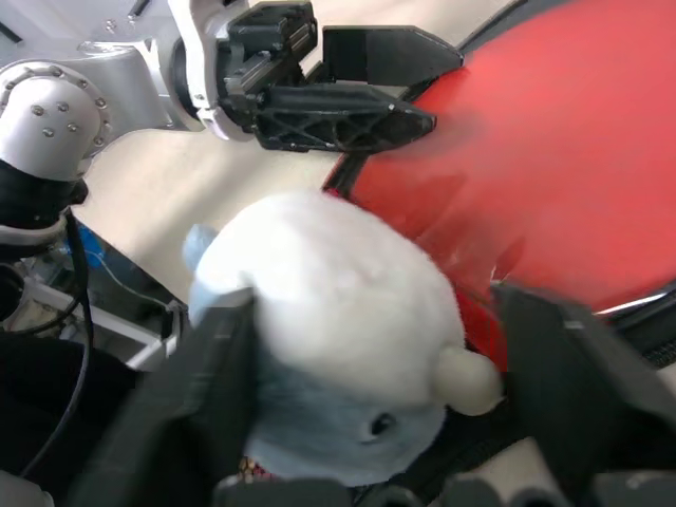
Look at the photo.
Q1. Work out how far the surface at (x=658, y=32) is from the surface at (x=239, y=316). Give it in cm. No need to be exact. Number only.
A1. 19

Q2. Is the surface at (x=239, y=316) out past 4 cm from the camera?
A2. Yes

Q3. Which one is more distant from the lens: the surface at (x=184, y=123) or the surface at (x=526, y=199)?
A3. surface at (x=184, y=123)

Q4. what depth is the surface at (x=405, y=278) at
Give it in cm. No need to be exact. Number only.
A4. 9

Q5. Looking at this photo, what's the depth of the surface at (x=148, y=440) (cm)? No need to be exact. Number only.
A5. 6

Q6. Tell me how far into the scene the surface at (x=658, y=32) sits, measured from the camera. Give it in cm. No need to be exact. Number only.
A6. 16

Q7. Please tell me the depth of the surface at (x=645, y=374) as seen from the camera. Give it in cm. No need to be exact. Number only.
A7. 6

